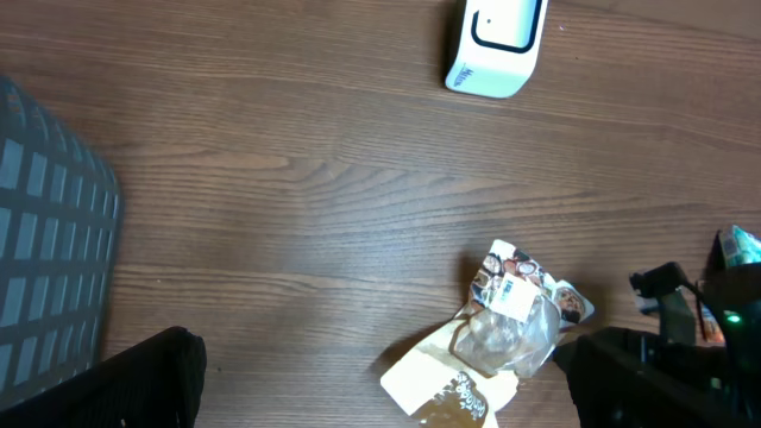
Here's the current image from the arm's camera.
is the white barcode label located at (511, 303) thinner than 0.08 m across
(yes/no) Yes
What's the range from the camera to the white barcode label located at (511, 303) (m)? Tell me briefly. Approximately 0.387 m.
